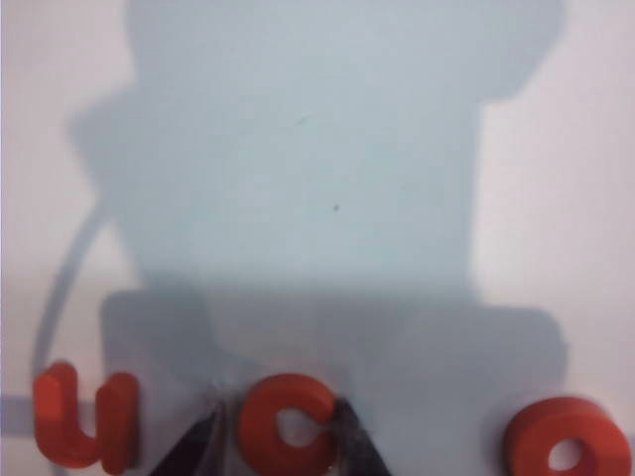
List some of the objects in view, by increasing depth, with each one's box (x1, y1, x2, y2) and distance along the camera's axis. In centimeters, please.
- red letter o: [504, 398, 631, 476], 9.3 cm
- red letter u: [33, 363, 138, 474], 9.9 cm

